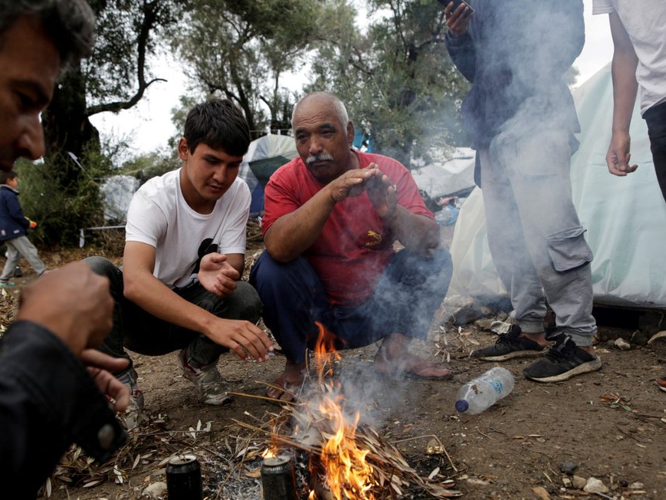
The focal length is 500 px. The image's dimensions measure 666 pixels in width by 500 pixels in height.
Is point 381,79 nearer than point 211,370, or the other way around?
point 211,370

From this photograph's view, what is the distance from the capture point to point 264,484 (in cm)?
183

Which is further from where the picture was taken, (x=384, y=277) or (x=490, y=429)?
(x=384, y=277)

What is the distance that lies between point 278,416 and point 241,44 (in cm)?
1874

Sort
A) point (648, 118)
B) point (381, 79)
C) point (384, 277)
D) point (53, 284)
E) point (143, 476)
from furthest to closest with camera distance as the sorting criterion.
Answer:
point (381, 79) → point (384, 277) → point (648, 118) → point (143, 476) → point (53, 284)

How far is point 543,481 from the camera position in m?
2.18

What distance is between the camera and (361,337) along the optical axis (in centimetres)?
352

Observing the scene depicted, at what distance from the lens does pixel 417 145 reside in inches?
406

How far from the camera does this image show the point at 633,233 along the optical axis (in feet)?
13.6

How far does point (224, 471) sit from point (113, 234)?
10.3 meters

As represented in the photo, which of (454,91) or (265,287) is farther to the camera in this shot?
(454,91)

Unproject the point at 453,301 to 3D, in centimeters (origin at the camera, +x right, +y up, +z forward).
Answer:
(121, -52, 515)

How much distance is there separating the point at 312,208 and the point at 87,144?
11.4 m

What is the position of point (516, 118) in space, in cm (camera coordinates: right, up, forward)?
(127, 91, 354)

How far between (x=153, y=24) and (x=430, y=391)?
47.4 feet

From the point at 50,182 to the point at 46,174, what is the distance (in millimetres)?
196

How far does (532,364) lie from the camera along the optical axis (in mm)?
3345

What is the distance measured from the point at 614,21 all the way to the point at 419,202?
1.55 metres

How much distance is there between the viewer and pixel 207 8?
16.2 m

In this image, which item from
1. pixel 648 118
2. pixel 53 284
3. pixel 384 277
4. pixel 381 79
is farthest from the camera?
pixel 381 79

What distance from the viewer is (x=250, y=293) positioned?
3122 mm

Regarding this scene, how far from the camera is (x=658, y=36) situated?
108 inches

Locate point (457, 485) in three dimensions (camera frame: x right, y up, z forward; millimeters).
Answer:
(533, -1013, 2189)
